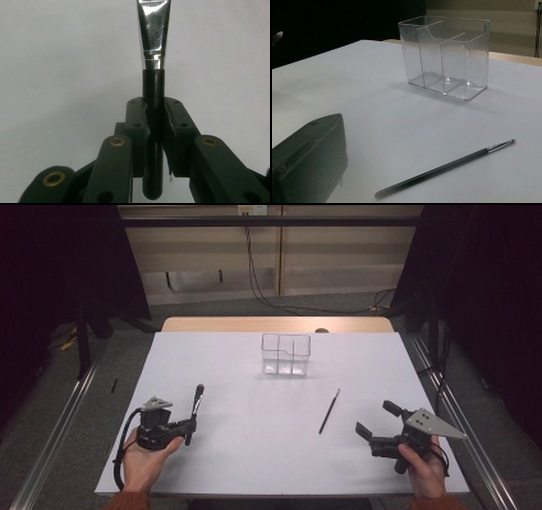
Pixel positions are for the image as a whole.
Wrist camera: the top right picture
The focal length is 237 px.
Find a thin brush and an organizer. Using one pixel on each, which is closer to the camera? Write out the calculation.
Thin brush: at (442, 168), depth ~ 22.3 cm
Organizer: at (444, 58), depth ~ 32.2 cm
Depths: 22.3 < 32.2
Closer: thin brush
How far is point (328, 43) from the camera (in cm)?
105.3
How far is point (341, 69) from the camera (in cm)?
49.1
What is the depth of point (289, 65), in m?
0.55
